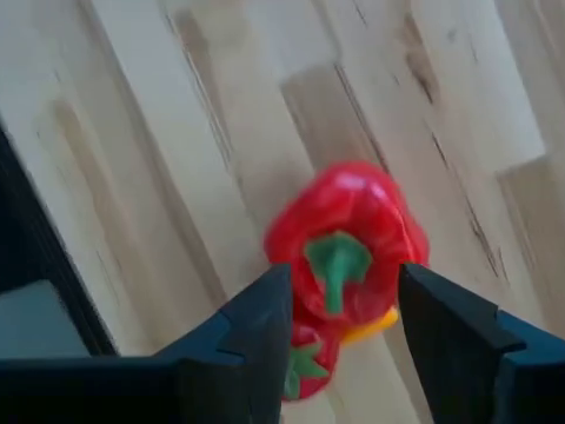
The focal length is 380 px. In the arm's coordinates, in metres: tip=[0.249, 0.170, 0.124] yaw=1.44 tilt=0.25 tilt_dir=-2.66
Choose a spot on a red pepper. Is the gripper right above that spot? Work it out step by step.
Red pepper: pixel (345, 233)
Spot straight below the gripper: (360, 235)
Gap right in the image ≈ -0.006 m
Gap up in the image ≈ 0.000 m
Image right, in the arm's axes = (cos(yaw), sin(yaw)) = (cos(1.44), sin(1.44)) = (0.130, 0.991)
Image up, in the arm's axes = (-sin(yaw), cos(yaw)) = (-0.991, 0.130)
Move = gap right × image right + gap up × image up = -0.006 × (0.130, 0.991) + 0.000 × (-0.991, 0.130) = (-0.001, -0.006) m
Goal = tip + move = (0.249, 0.170) + (-0.001, -0.006) = (0.248, 0.164) m
Distance to move = √((-0.001)² + (-0.006)²) = 0.006 m
Lined up (within 0.02 m)? 0.006 < 0.02, so yes
